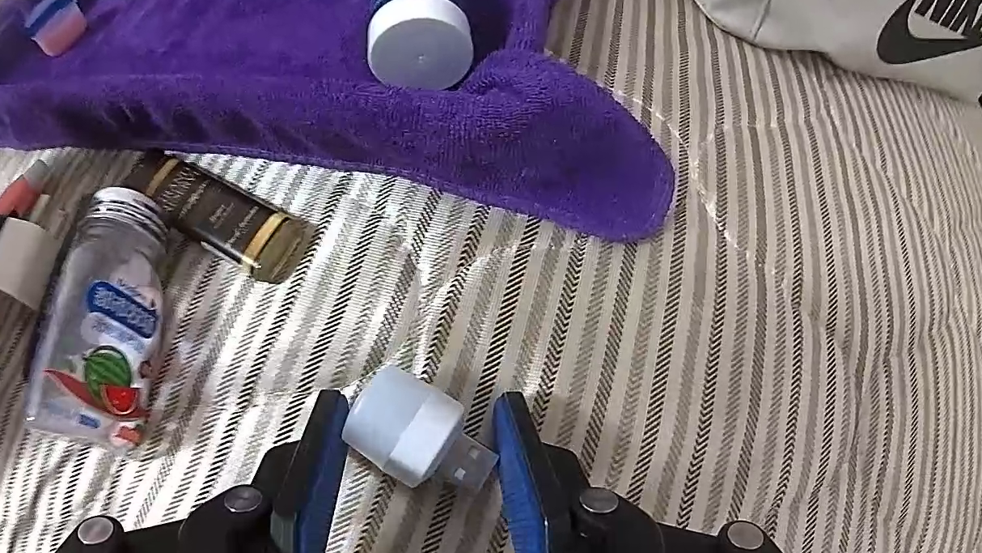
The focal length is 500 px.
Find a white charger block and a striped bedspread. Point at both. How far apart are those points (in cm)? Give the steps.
White charger block: pixel (408, 427), depth: about 10.4 cm
Striped bedspread: pixel (817, 361), depth: about 12.2 cm
Difference across the image: about 13.1 cm
Depth difference = 12.2 - 10.4 = 1.8 cm
Distance = sqrt(difference across the image^2 + depth difference^2) = sqrt(13.1^2 + 1.8^2) = 13.2 cm
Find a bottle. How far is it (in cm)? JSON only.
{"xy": [98, 339], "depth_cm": 11.6}
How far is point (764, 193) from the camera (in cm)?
14.9
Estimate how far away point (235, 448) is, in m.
0.129
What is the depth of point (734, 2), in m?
0.170
